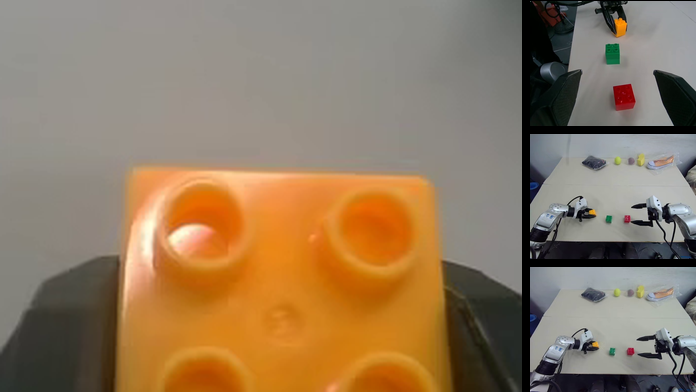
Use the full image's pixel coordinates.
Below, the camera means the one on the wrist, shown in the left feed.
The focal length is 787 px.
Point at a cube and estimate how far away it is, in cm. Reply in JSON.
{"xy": [284, 335], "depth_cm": 7.9}
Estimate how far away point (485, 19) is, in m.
0.13
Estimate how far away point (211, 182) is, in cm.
8.2
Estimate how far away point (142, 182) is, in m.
0.09
